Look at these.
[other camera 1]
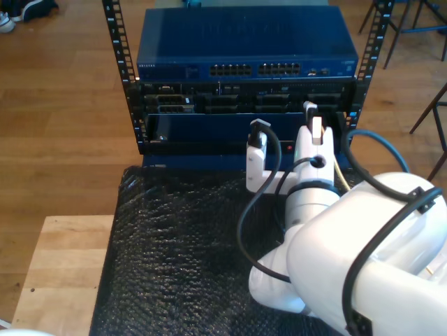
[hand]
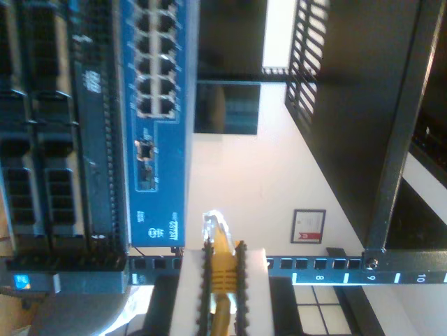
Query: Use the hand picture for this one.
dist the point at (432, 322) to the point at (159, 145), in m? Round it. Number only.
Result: 2.9
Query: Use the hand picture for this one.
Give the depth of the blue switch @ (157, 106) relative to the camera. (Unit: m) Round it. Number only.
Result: 0.3
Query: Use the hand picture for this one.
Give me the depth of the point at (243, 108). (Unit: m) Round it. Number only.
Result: 2.8
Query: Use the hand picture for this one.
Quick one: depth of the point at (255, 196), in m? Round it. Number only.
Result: 3.2
